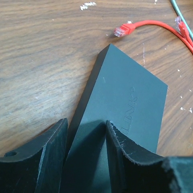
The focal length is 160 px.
> from the fingertips, is the black box at (125,101) under 3.3cm away
No
